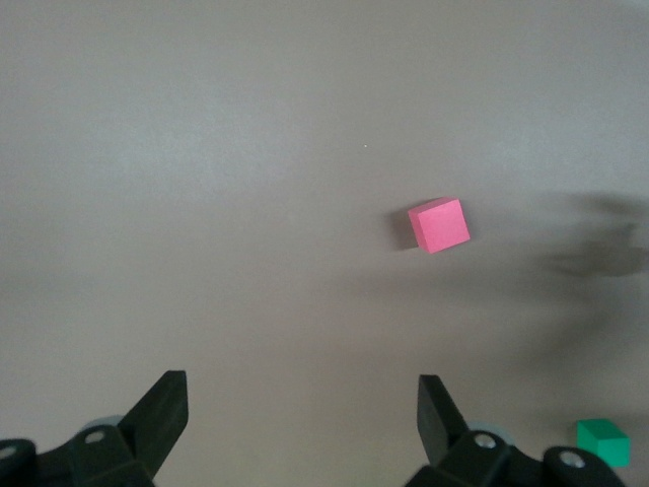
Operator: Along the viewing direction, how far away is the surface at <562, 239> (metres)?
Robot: 0.602 m from the camera.
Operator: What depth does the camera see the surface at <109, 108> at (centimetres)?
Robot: That's 55.9 cm.
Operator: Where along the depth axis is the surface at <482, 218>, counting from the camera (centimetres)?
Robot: It's roughly 59.5 cm from the lens.
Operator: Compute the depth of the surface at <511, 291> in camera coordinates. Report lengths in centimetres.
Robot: 61.5 cm, roughly.
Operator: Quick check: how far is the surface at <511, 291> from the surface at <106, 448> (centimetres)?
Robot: ~62.1 cm
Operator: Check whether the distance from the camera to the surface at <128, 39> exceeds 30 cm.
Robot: Yes.
